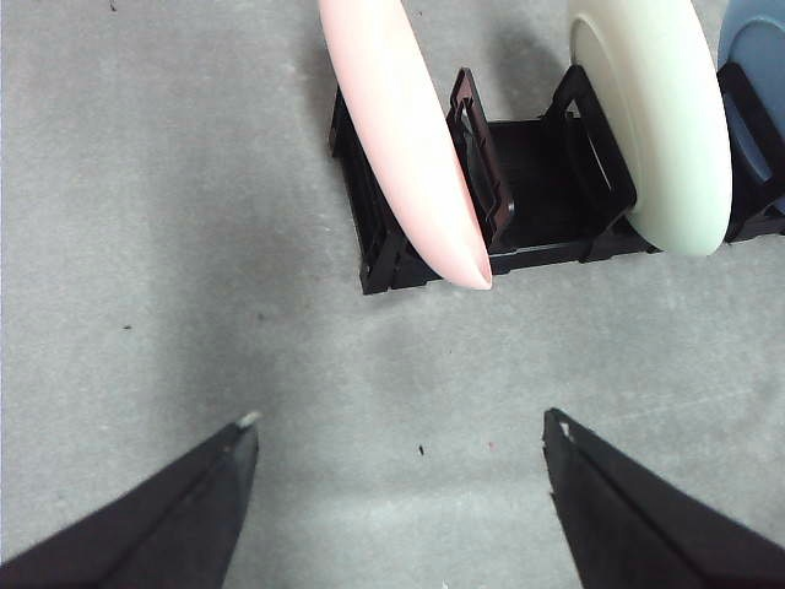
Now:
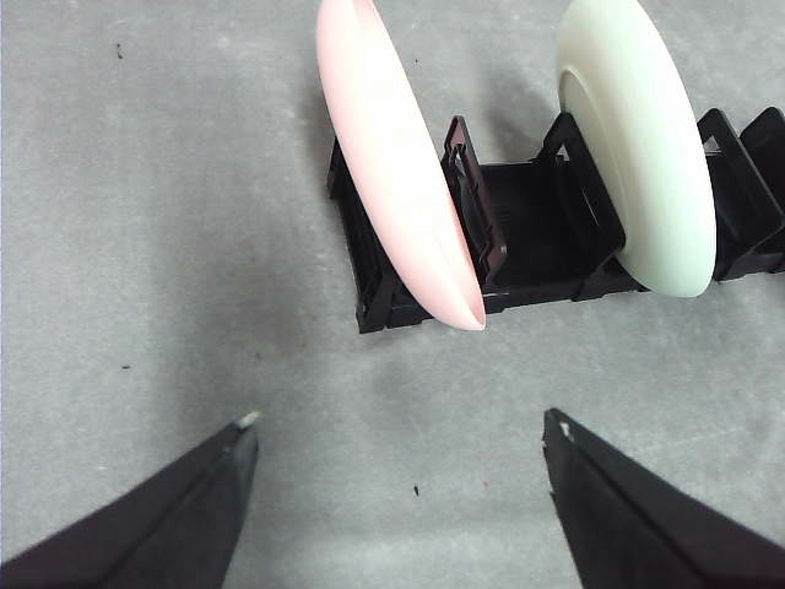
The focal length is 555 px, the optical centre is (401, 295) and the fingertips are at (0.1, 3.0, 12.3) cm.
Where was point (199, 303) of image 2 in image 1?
[200, 263]
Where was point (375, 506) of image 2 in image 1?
[380, 465]
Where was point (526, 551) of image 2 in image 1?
[531, 510]
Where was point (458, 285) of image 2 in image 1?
[464, 245]
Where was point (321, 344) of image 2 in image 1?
[325, 305]
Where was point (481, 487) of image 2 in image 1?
[486, 447]
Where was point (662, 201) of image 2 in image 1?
[677, 158]
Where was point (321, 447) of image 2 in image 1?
[326, 407]
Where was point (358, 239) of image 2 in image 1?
[361, 199]
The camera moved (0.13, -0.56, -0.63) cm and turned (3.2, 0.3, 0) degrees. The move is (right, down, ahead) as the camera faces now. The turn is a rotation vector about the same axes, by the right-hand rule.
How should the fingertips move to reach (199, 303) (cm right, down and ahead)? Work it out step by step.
Match in image 1: (200, 263)
Lens distortion: small
Corrected for the turn = (200, 263) rotated by (-3.2, -0.3, 0) degrees = (197, 294)
Parallax in y = 294 - 303 = -9 px, too small to triangulate
Estimated depth ~ 35.1 cm
Right of the camera = (x - centre x) * depth / focal length = (199 - 401) * 35.1 / 555 = -12.8 cm
Down from the camera = (y - centre y) * depth / focal length = (303 - 295) * 35.1 / 555 = 0.5 cm
Offset = (right, down, depth) - fingertips = (-12.8, 0.5, 35.1) - (0.1, 3.0, 12.3) = (-12.9, -2.5, 22.8) cm
Would the fingertips close on that exact spot? no
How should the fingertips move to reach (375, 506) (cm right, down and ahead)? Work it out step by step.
Match in image 1: (380, 465)
Lens distortion: small
Corrected for the turn = (380, 465) rotated by (-3.2, -0.3, 0) degrees = (377, 500)
Parallax in y = 500 - 506 = -6 px, too small to triangulate
Estimated depth ~ 32.1 cm
Right of the camera = (x - centre x) * depth / focal length = (375 - 401) * 32.1 / 555 = -1.5 cm
Down from the camera = (y - centre y) * depth / focal length = (506 - 295) * 32.1 / 555 = 12.2 cm
Offset = (right, down, depth) - fingertips = (-1.5, 12.2, 32.1) - (0.1, 3.0, 12.3) = (-1.6, 9.2, 19.8) cm
Would the fingertips close on that exact spot? no
